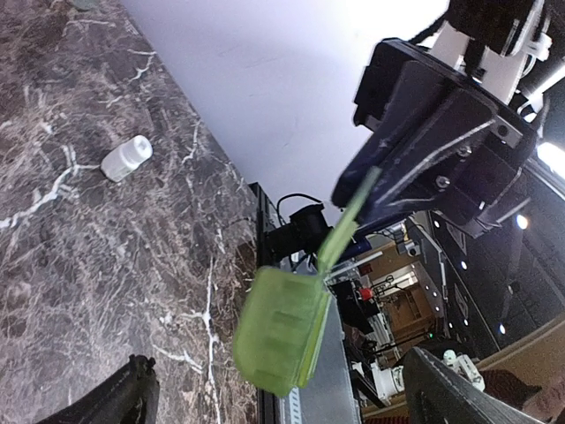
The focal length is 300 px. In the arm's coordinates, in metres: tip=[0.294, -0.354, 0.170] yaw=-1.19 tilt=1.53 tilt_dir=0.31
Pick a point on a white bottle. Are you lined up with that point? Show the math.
White bottle: pixel (124, 159)
Where the gripper would land if it went straight down: (62, 408)
Offset right in the picture ≈ -0.083 m (measured parallel to the ground, though from here the point appears right of the landing spot)
Offset up in the picture ≈ 0.202 m
Picture right, in the arm's axes = (cos(yaw), sin(yaw)) = (cos(-1.19), sin(-1.19)) = (0.372, -0.928)
Picture up, in the arm's axes = (-sin(yaw), cos(yaw)) = (0.928, 0.372)
Move = offset right × picture right + offset up × picture up = -0.083 × (0.372, -0.928) + 0.202 × (0.928, 0.372) = (0.157, 0.152) m
Goal = tip + move = (0.294, -0.354) + (0.157, 0.152) = (0.451, -0.202) m
Length of the move = √(0.157² + 0.152²) = 0.219 m
Lined up (within 0.02 m)? 0.219 ≥ 0.02, so no
